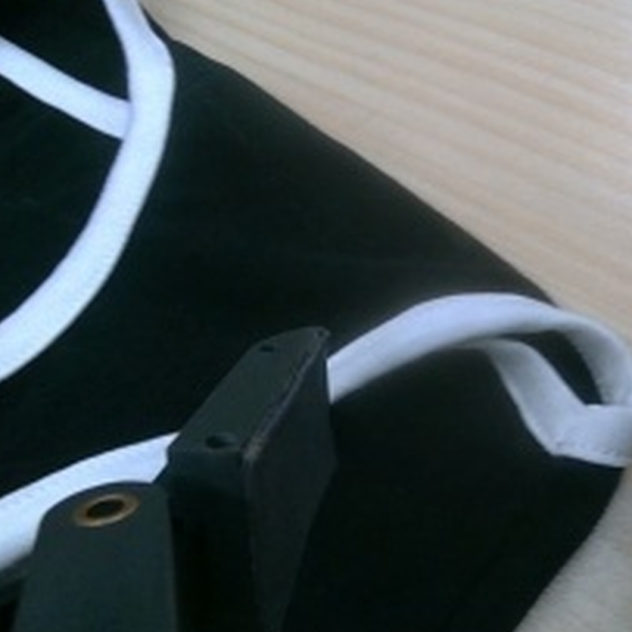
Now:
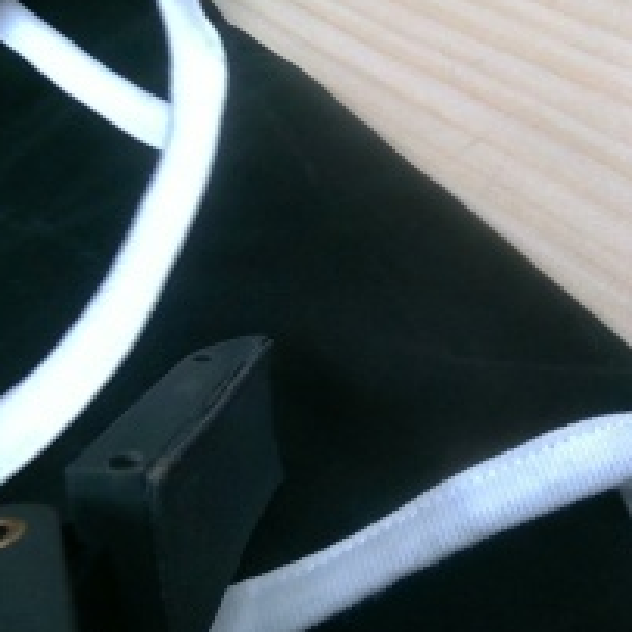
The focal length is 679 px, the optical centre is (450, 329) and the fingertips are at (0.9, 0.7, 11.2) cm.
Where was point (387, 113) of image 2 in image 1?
[301, 98]
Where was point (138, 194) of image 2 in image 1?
[105, 173]
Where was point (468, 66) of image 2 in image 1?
[367, 60]
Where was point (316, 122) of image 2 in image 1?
[242, 108]
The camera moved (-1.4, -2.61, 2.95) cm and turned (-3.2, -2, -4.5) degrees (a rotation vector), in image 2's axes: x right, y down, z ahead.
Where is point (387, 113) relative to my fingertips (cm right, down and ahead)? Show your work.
Match in image 1: (301, 98)
Lens distortion: small
With the camera's turn undone = (301, 98) rotated by (3.2, 2, 4.5) degrees = (343, 46)
Parallax in y = 46 - 113 = -67 px
Pixels from centre = 46 - 329 = -283 px
Depth = (focal length * move down - pixels from centre * move ahead) / parallax = (679 * (-2.61) - (-283) * 2.95) / (-67) = (-1772.19 - (-834.85)) / (-67) = -937.34 / (-67) = 14.0 cm
Right of the camera = (x - centre x) * depth / focal length = (387 - 450) * 14.0 / 679 = -1.3 cm
Down from the camera = (y - centre y) * depth / focal length = (113 - 329) * 14.0 / 679 = -4.5 cm
Offset = (right, down, depth) - fingertips = (-1.3, -4.5, 14.0) - (0.9, 0.7, 11.2) = (-2.2, -5.2, 2.8) cm
Is that point where the fingertips would close? no
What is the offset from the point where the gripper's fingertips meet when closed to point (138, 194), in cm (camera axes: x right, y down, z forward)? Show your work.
Match in image 1: (105, 173)
Lens distortion: small
With the camera's turn undone = (105, 173) rotated by (3.2, 2, 4.5) degrees = (144, 110)
Parallax in y = 110 - 194 = -84 px
Pixels from centre = 110 - 329 = -219 px
Depth = (focal length * move down - pixels from centre * move ahead) / parallax = (679 * (-2.61) - (-219) * 2.95) / (-84) = (-1772.19 - (-646.05)) / (-84) = -1126.14 / (-84) = 13.4 cm
Right of the camera = (x - centre x) * depth / focal length = (138 - 450) * 13.4 / 679 = -6.2 cm
Down from the camera = (y - centre y) * depth / focal length = (194 - 329) * 13.4 / 679 = -2.7 cm
Offset = (right, down, depth) - fingertips = (-6.2, -2.7, 13.4) - (0.9, 0.7, 11.2) = (-7.1, -3.4, 2.2) cm
Is that point where the fingertips would close? no
